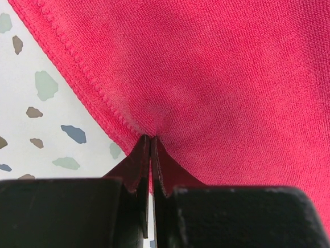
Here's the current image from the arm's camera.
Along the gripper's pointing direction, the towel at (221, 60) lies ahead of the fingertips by 2.1 cm.
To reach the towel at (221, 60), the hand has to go right.
